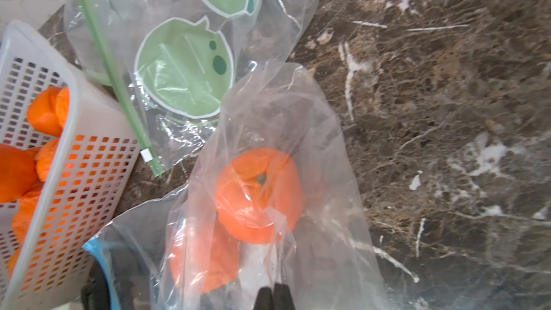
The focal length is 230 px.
[request] If the photo were rotated a quarter turn clockwise, would the white basket at [96, 155] end up nearer the bottom or top?
[reply] Top.
[request] Going by the picture, should the white basket at [96, 155] be shifted right or left to make it less off-centre?
[reply] Right.
